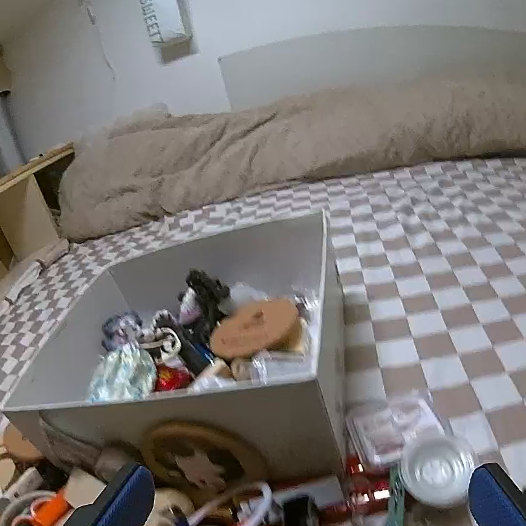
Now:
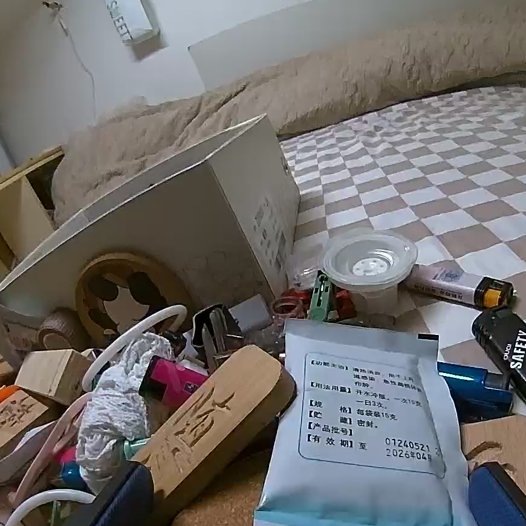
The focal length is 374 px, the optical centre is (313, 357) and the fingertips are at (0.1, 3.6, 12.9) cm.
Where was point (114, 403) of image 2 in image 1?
out of view
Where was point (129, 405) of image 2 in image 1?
out of view
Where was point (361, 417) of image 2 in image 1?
out of view
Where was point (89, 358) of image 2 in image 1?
[172, 522]
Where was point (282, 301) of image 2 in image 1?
[355, 484]
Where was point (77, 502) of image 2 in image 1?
out of view
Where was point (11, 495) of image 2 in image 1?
out of view
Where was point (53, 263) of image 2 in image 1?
[119, 410]
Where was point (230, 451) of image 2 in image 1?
out of view
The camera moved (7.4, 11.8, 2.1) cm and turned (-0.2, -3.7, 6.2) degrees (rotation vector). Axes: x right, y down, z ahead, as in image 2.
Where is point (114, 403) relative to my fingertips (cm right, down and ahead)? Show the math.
In image 1: out of view, so can't triangulate
Depth by eye ≈ 14.9 cm
Right of the camera ≈ -8.9 cm
Down from the camera ≈ 2.0 cm
From the fingertips = (right, down, depth) - fingertips = (-8.9, 2.0, 14.9) - (0.1, 3.6, 12.9) = (-9.0, -1.6, 2.0) cm
Is that point where the fingertips would close? no
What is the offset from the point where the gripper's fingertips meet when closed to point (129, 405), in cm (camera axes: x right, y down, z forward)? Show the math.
In image 1: out of view, so can't triangulate
Depth by eye ≈ 15.2 cm
Right of the camera ≈ -8.2 cm
Down from the camera ≈ 2.2 cm
From the fingertips = (right, down, depth) - fingertips = (-8.2, 2.2, 15.2) - (0.1, 3.6, 12.9) = (-8.3, -1.4, 2.3) cm
Is that point where the fingertips would close? no
